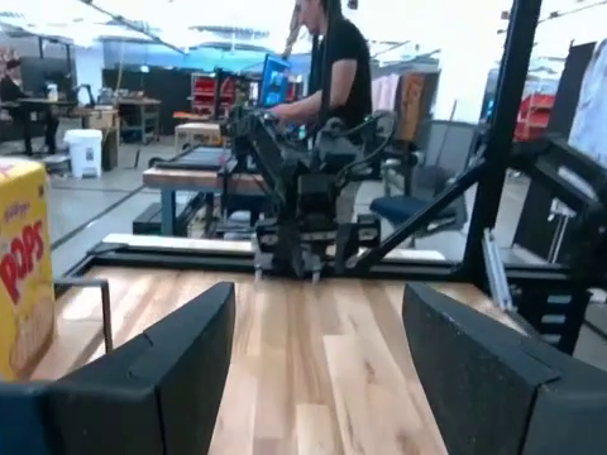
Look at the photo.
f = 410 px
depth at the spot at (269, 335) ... 576 millimetres.
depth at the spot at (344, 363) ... 528 millimetres.
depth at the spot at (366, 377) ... 505 millimetres.
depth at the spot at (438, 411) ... 88 millimetres.
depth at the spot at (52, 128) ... 5409 millimetres.
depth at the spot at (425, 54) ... 4783 millimetres.
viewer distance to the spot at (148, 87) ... 5369 millimetres.
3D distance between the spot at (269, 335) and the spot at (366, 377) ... 147 millimetres.
